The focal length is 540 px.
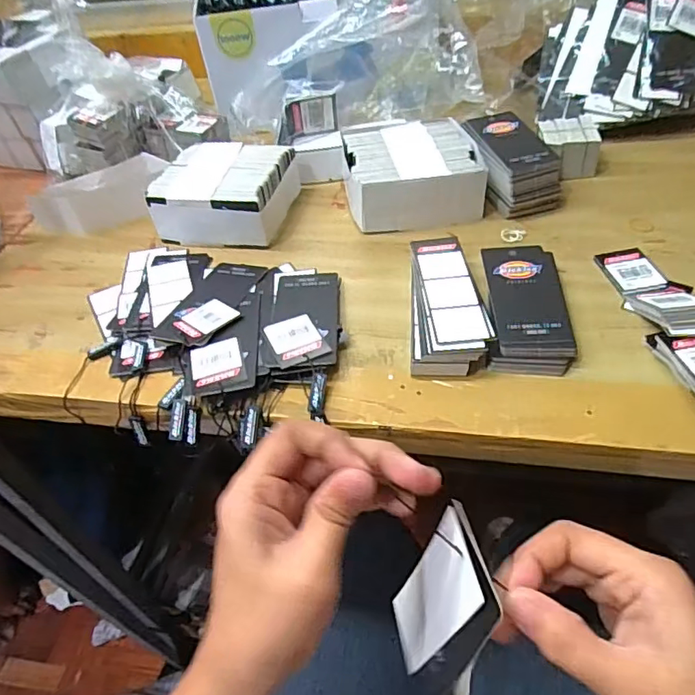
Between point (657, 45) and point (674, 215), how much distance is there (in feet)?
0.648

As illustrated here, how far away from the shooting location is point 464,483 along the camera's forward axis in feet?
2.818

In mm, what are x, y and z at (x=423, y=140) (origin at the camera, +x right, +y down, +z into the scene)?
(72, -196, 510)

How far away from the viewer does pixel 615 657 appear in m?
0.192

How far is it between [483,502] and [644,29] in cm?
65.6

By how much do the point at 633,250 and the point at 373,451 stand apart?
33.9cm

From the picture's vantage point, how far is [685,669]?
185mm

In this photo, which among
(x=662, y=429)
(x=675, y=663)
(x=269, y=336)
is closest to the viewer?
(x=675, y=663)

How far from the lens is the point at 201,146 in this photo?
53.9 cm

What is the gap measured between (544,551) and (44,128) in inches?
25.71

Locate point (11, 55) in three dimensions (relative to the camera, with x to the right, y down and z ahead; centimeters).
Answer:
(-35.4, -30.7, 56.7)

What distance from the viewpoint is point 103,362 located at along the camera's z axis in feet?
1.338

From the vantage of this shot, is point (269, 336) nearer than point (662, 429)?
No

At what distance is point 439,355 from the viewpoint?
1.190ft

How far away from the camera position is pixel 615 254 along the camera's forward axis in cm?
44.5

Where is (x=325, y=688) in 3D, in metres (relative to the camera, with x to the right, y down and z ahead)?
(-0.017, 0.265, 0.418)

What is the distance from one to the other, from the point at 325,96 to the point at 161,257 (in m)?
0.234

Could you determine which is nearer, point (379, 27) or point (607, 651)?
point (607, 651)

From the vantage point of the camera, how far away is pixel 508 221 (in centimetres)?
49.4

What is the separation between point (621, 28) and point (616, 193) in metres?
0.188

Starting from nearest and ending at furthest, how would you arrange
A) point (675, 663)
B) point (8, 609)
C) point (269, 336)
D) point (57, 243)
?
1. point (675, 663)
2. point (269, 336)
3. point (57, 243)
4. point (8, 609)

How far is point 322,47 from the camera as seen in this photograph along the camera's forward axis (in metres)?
0.563

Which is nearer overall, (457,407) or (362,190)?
(457,407)
